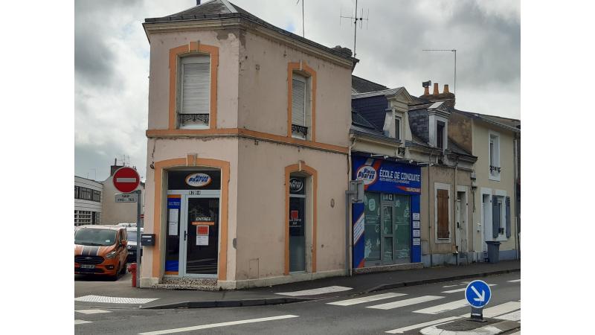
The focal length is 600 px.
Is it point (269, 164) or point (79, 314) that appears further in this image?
point (269, 164)

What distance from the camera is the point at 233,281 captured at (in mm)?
14164

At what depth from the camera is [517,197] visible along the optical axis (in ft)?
98.4

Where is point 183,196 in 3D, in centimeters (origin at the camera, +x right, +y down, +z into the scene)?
(-283, 71, 1496)

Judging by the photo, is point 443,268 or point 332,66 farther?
point 443,268

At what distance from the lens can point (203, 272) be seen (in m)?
14.7

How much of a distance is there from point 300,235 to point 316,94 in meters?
3.99

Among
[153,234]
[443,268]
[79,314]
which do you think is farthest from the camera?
[443,268]

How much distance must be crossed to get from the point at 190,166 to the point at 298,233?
369 centimetres

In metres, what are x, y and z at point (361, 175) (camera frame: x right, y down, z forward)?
(2.00, 0.25, 19.00)

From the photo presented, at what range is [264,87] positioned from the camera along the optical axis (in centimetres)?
1540

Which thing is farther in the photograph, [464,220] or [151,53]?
[464,220]

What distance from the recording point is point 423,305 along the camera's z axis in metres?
12.4

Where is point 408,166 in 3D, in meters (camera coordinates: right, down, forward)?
(3.95, -0.04, 21.44)

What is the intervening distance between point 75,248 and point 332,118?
8251 millimetres

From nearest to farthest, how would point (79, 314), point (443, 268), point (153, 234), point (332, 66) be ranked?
point (79, 314), point (153, 234), point (332, 66), point (443, 268)

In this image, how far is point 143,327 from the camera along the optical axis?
9.20 meters

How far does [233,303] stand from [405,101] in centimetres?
1150

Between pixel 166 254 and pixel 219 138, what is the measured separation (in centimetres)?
315

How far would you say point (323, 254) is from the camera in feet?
56.2

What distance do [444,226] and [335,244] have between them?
24.5 feet

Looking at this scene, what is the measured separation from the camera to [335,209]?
58.2 ft

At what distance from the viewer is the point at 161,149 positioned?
48.8ft
